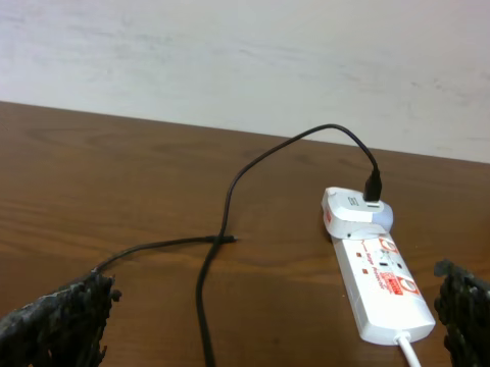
<question>Say someone nudges the white socket at (381, 274) straight toward the middle of the picture. Would it slide left or right?</question>
<answer>Left.</answer>
<question>To slide the charger at (211, 254) toward the white socket at (381, 274), which way do I push it, right or left, from the camera's view?</question>
<answer>Right.</answer>
